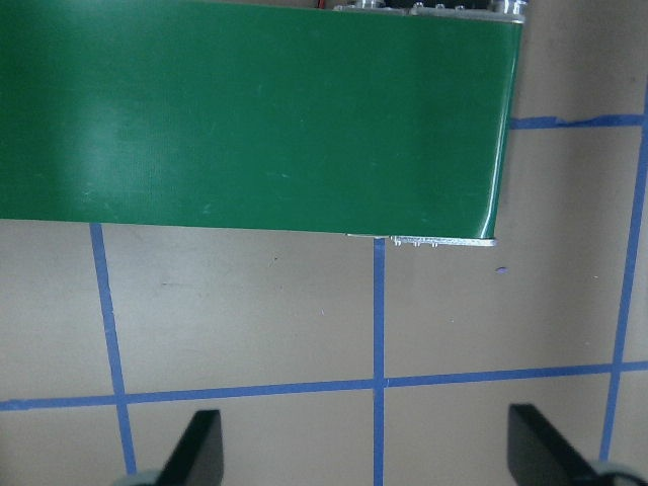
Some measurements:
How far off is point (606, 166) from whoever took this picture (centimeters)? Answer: 42.4 cm
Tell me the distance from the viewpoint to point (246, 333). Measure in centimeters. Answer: 43.9 cm
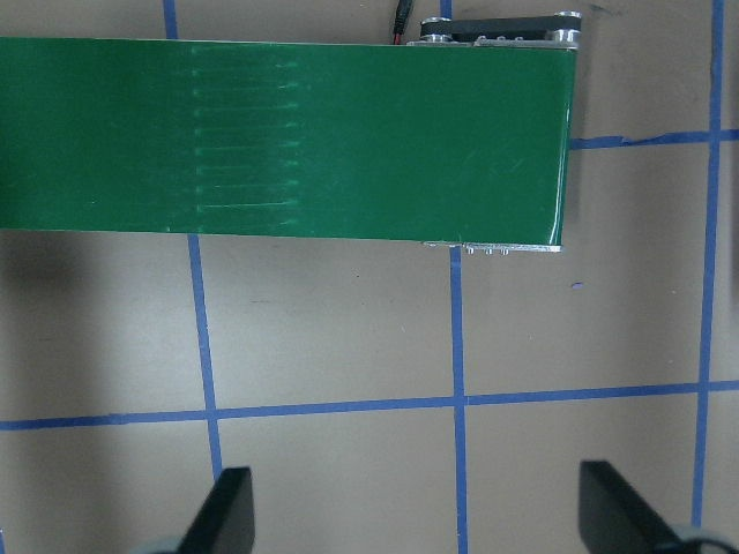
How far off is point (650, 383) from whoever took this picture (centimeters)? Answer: 52.9 cm
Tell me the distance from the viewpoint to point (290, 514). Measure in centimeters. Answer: 55.2 cm
